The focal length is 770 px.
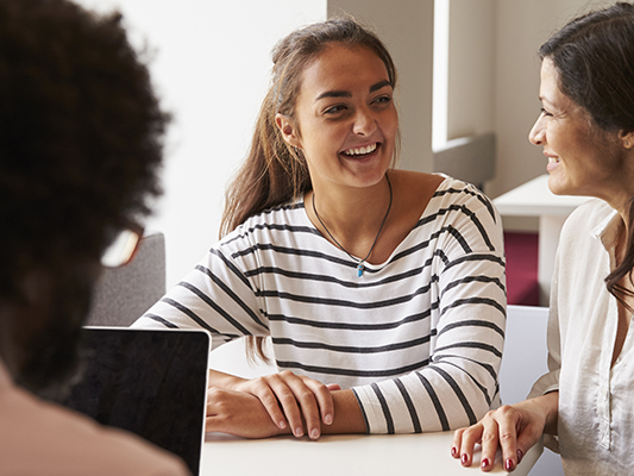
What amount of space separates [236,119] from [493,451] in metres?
1.67

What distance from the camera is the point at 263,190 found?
1498mm

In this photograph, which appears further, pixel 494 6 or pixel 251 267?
pixel 494 6

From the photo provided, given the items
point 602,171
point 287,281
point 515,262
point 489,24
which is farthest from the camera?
point 489,24

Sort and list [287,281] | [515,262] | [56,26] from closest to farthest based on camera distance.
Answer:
[56,26] → [287,281] → [515,262]

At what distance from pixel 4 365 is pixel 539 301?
3190 millimetres

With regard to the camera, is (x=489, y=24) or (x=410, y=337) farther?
(x=489, y=24)

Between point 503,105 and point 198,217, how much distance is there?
3.69 metres

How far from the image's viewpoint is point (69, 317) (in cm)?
35

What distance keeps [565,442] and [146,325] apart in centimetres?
70

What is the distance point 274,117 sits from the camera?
148 centimetres

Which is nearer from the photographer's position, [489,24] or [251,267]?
[251,267]

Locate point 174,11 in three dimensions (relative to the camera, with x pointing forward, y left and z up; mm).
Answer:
(2434, 444, 707)

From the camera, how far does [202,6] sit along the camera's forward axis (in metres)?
2.39

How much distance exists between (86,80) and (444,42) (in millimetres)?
4662

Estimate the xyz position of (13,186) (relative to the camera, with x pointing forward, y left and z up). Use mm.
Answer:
(301, 115, 20)

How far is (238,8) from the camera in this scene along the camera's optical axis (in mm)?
2345

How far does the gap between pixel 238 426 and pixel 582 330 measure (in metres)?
0.58

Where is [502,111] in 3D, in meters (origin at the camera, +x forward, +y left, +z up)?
(5.65, -1.38, 0.94)

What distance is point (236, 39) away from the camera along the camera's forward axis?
237cm

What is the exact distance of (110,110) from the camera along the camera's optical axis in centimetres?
33

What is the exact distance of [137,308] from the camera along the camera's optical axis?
2469 millimetres

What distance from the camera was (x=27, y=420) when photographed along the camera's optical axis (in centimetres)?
29
